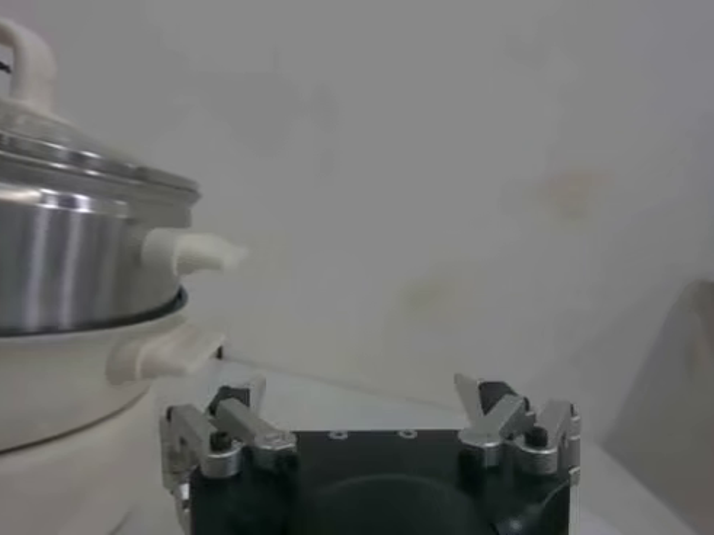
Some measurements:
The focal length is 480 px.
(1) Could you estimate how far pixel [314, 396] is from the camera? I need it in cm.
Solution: 60 cm
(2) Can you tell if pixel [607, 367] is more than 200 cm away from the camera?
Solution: No
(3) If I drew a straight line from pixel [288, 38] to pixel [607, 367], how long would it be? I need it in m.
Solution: 0.62 m
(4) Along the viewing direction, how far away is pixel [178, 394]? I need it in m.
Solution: 0.51 m
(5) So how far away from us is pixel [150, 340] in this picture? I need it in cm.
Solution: 26 cm
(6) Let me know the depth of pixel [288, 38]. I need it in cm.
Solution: 63 cm
